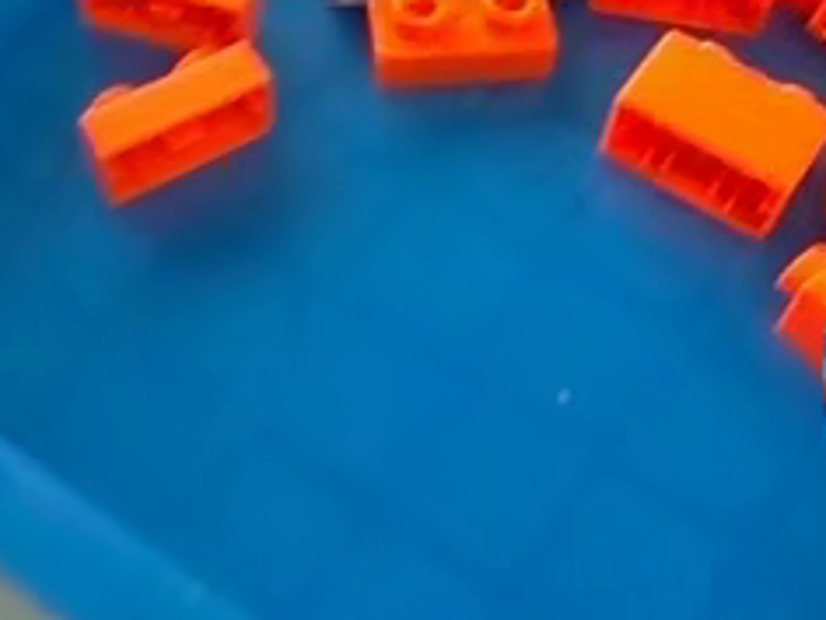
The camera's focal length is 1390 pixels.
Question: Let me know whether the orange block located at x=701, y=124 exceeds 6.3 cm in width.
(A) No
(B) Yes
Answer: (A) No

